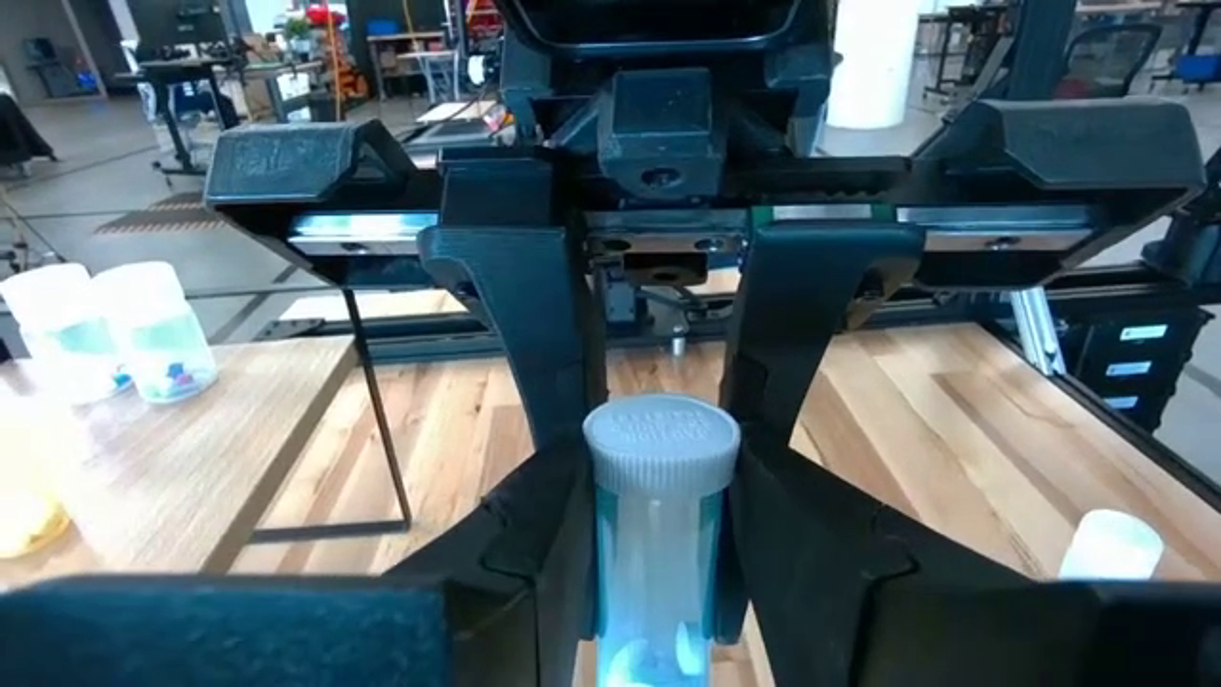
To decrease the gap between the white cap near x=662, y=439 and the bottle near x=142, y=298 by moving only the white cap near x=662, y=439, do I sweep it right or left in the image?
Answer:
Left.
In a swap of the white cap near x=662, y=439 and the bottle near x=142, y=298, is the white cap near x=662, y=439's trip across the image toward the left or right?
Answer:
Left.
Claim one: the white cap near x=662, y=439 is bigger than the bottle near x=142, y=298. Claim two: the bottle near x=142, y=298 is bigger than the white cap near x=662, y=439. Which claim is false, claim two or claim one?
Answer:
Claim one.
